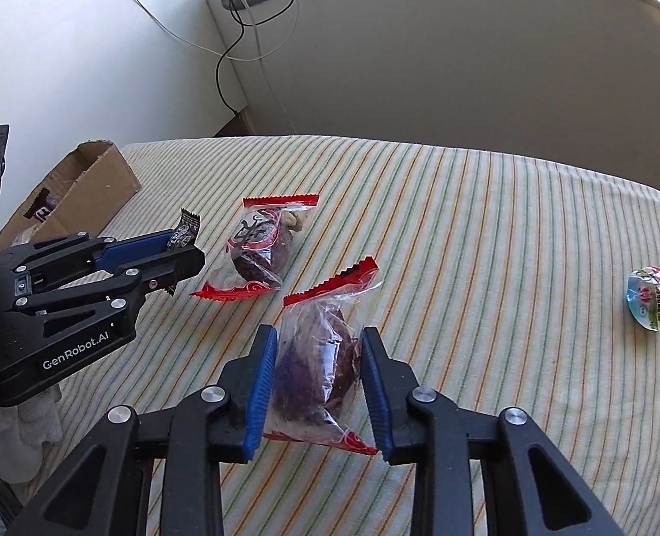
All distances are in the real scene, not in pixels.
Q1. Measure the straight-line distance from the spot at pixel x=386, y=493 to the spot at pixel x=577, y=193.
A1. Approximately 8.7 inches.

Q2. If you measured straight from the spot at pixel x=454, y=51 to the spot at pixel x=431, y=290 with a ruler, what would you get?
A2. Approximately 17.8 inches.

Q3. Compute the norm of the vector from the spot at pixel x=370, y=88 to the spot at pixel x=291, y=69.
A3. Approximately 6.3 inches.

Q4. Which is further off, the spot at pixel x=577, y=193 or the spot at pixel x=370, y=88?
A4. The spot at pixel x=370, y=88.

Q5. The spot at pixel x=454, y=51 vs the spot at pixel x=386, y=493: is the first one farther from the camera? Return a boolean.
A5. True

